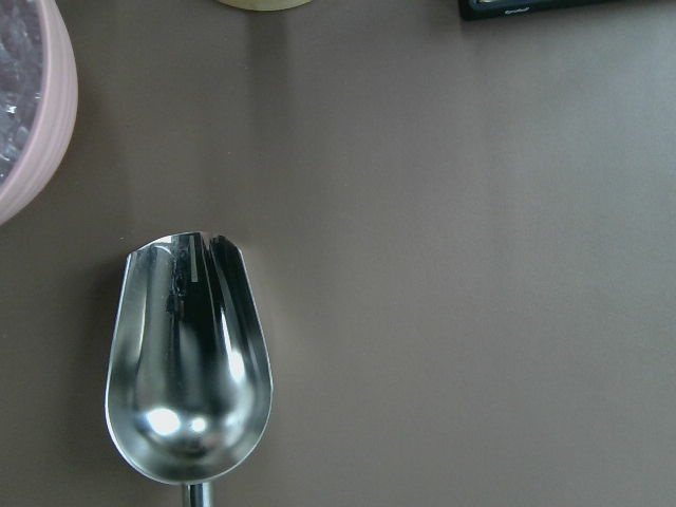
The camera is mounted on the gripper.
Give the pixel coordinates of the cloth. This photo doesn't show any cloth.
Where in the image do you see the metal scoop, and how far from the camera (in mm)? column 189, row 370, 306 millimeters
